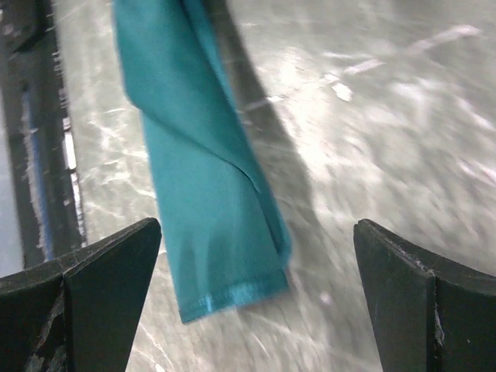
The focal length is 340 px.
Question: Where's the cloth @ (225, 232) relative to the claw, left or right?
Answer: left

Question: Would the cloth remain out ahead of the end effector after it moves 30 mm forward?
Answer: no

